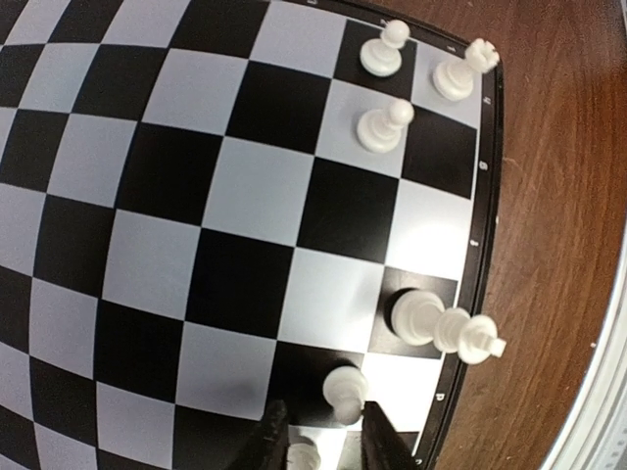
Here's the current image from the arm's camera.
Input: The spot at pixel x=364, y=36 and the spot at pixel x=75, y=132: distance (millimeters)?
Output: 118
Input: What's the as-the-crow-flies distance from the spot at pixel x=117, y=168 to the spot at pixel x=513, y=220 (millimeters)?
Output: 171
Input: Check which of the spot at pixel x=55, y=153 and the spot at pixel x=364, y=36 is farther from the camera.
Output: spot at pixel x=364, y=36
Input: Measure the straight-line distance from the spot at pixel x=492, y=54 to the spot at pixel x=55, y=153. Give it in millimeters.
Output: 163
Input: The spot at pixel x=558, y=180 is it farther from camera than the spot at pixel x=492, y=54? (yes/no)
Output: Yes
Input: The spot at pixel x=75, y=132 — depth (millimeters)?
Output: 94
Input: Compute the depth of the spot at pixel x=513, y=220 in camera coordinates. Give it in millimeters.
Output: 143
